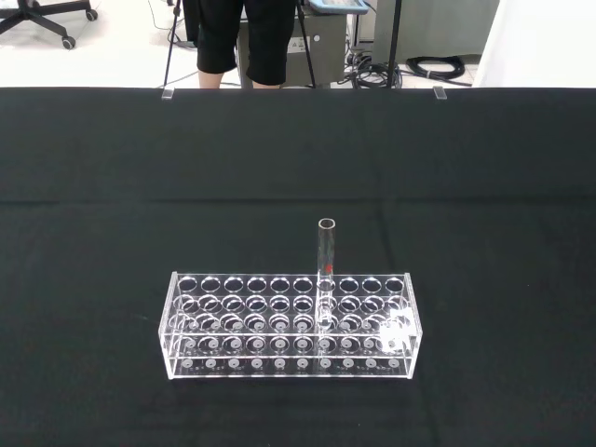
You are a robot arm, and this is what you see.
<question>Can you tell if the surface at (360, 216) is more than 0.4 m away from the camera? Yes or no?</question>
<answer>yes</answer>
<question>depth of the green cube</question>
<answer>This image doesn't seem to have a green cube in it.</answer>
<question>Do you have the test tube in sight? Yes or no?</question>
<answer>yes</answer>
